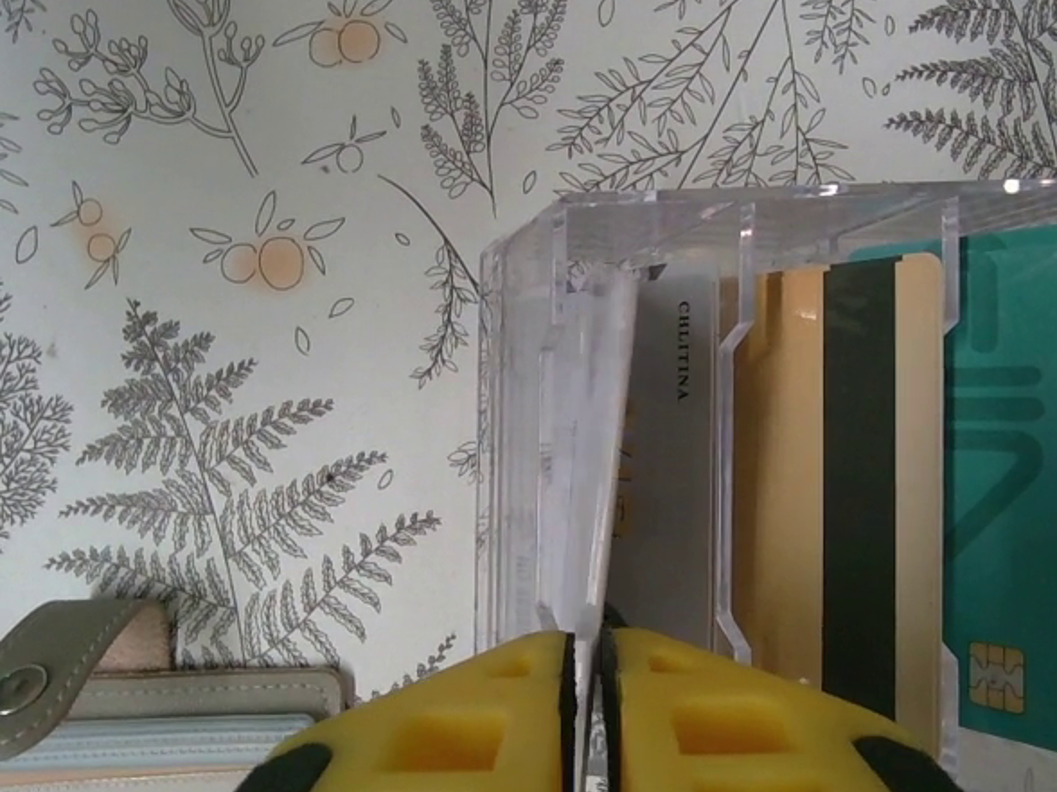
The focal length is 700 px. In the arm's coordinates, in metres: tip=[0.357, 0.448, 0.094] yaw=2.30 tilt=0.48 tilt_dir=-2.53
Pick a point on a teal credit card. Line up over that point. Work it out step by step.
Teal credit card: at (1048, 347)
Where the gripper would land: (565, 558)
Gap right in the image ≈ 0.080 m
Gap up in the image ≈ 0.044 m
Image right, in the arm's axes = (cos(yaw), sin(yaw)) = (cos(2.30), sin(2.30)) = (-0.666, 0.746)
Image up, in the arm's axes = (-sin(yaw), cos(yaw)) = (-0.746, -0.666)
Move = gap right · image right + gap up · image up = 0.080 · (-0.666, 0.746) + 0.044 · (-0.746, -0.666) = (-0.086, 0.030) m
Target = tip + move = (0.357, 0.448) + (-0.086, 0.030) = (0.271, 0.478) m
Length of the move = √((-0.086)² + 0.030²) = 0.091 m
Lined up to begin with (within 0.02 m)? 0.091 ≥ 0.02, so no
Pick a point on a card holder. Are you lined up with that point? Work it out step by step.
Card holder: at (117, 739)
Where the gripper would land: (565, 558)
Gap right in the image ≈ -0.102 m
Gap up in the image ≈ -0.038 m
Image right, in the arm's axes = (cos(yaw), sin(yaw)) = (cos(2.30), sin(2.30)) = (-0.666, 0.746)
Image up, in the arm's axes = (-sin(yaw), cos(yaw)) = (-0.746, -0.666)
Move = gap right · image right + gap up · image up = -0.102 · (-0.666, 0.746) + (-0.038) · (-0.746, -0.666) = (0.096, -0.051) m
Target = tip + move = (0.357, 0.448) + (0.096, -0.051) = (0.453, 0.397) m
Length of the move = √(0.096² + (-0.051)²) = 0.109 m
Lined up (within 0.02 m)? 0.109 ≥ 0.02, so no
